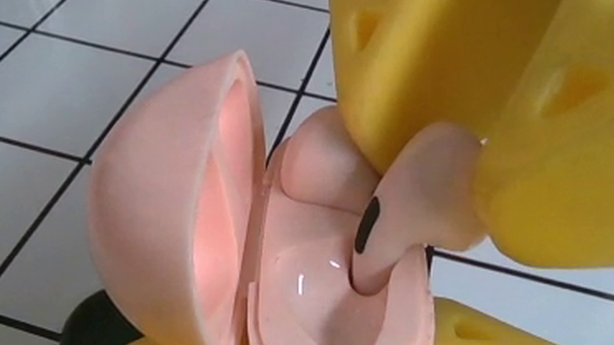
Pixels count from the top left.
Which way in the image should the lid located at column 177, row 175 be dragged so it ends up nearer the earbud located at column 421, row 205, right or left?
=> right
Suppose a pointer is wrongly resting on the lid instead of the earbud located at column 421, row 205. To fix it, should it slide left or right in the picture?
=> right
